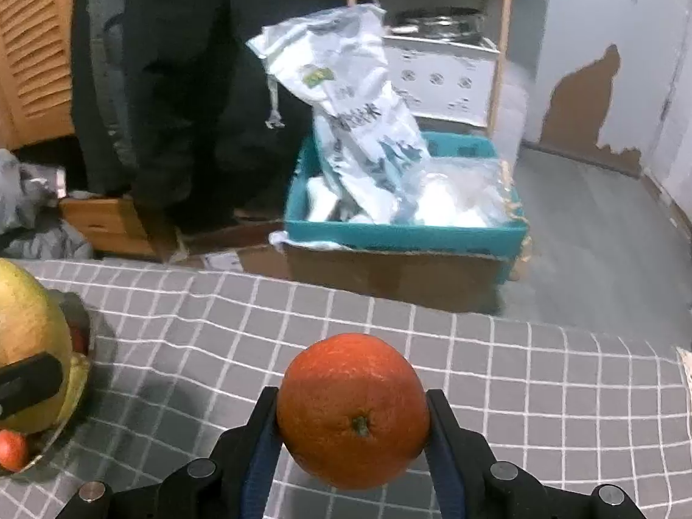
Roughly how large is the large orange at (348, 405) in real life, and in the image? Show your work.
True size ≈ 4.2 cm
Endpoints: (317, 342), (386, 481)
Size in pixels = √((386 - 317)² + (481 - 342)²) = 155 px
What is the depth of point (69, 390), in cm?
26.9
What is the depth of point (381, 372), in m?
0.093
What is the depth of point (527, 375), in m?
0.328
